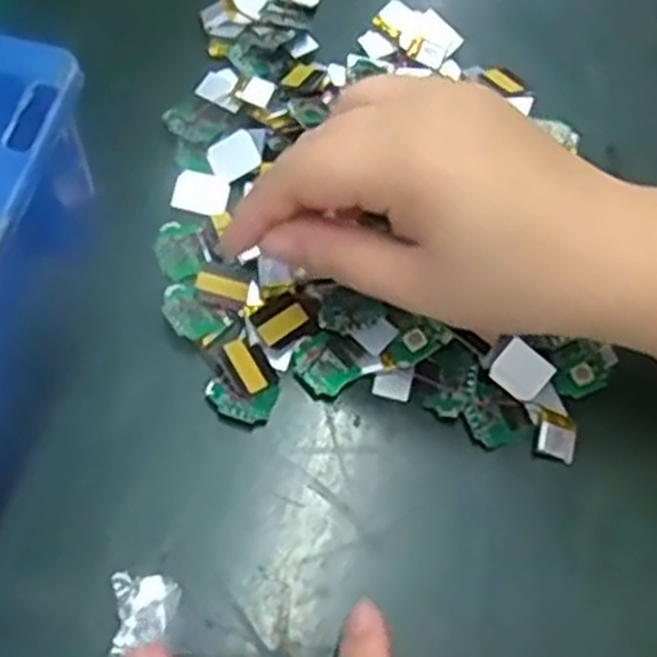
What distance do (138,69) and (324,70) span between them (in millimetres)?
84

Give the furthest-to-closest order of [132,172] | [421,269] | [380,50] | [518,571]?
[380,50], [132,172], [518,571], [421,269]

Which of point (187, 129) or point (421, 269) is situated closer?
point (421, 269)

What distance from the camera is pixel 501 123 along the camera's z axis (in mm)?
297

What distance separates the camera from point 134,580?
1.048ft

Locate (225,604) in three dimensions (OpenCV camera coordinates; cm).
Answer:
(-3.6, 9.6, 32.2)

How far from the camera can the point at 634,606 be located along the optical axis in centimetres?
33.2

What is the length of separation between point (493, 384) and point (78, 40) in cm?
23.5

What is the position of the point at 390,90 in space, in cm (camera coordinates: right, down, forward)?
(2.1, -8.0, 30.9)

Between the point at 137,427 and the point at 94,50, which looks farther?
the point at 94,50

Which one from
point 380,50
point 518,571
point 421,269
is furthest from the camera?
point 380,50

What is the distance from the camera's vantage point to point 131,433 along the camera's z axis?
336 millimetres

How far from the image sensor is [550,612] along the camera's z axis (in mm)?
332

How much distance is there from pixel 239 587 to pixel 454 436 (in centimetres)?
9.6

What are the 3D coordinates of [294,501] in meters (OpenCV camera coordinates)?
(-0.012, 0.063, 0.340)

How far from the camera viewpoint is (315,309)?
0.362 metres

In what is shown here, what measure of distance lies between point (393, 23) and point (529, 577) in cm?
24.8

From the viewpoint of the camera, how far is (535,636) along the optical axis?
0.329 metres

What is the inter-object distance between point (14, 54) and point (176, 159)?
0.455ft

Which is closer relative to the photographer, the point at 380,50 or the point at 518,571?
the point at 518,571

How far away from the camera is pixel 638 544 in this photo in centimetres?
33.8

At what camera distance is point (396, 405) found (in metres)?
0.351

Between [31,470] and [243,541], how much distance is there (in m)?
0.079
